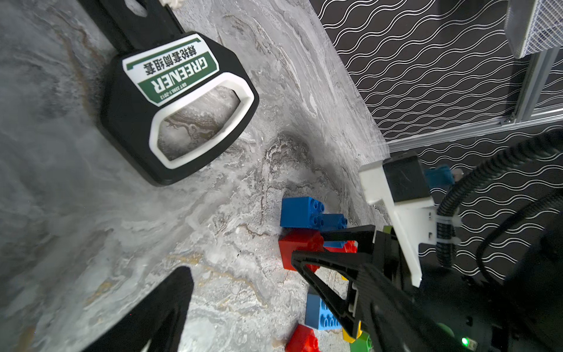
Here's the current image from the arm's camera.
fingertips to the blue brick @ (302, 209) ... 12.7 centimeters
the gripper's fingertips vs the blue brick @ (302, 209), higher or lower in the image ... lower
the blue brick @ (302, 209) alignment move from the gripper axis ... right 2.8 centimeters; down 5.0 centimeters
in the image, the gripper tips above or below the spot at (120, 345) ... above
